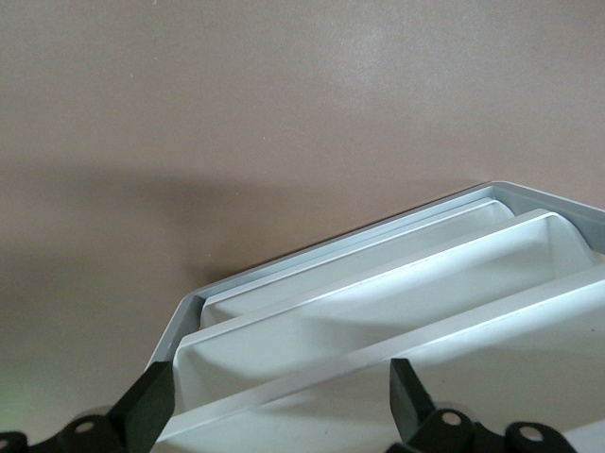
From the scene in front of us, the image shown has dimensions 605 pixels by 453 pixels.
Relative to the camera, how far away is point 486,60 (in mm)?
272

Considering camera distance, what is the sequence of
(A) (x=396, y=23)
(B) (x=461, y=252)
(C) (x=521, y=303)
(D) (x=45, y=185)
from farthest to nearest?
1. (D) (x=45, y=185)
2. (A) (x=396, y=23)
3. (B) (x=461, y=252)
4. (C) (x=521, y=303)

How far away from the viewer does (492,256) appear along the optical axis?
0.743ft

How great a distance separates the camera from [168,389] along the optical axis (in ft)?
0.482

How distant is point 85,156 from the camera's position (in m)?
0.280

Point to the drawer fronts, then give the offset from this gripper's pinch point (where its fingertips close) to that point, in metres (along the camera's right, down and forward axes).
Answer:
(379, 321), offset (0.059, -0.003, 0.076)

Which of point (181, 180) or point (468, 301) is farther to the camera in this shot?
point (181, 180)

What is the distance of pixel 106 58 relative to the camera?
259 mm

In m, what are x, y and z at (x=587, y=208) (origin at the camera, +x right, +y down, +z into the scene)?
(0.164, -0.013, 0.212)

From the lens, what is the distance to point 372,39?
26.3 cm

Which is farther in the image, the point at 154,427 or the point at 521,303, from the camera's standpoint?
the point at 521,303

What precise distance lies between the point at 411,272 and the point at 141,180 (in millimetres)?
215

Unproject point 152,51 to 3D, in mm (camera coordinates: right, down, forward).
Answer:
(-109, -128, 259)

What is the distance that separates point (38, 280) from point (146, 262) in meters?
0.095

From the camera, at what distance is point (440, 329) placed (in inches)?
6.45

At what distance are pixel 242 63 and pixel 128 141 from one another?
10.5 cm

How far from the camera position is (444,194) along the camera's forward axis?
1.001 feet

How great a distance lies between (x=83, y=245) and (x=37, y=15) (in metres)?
0.169
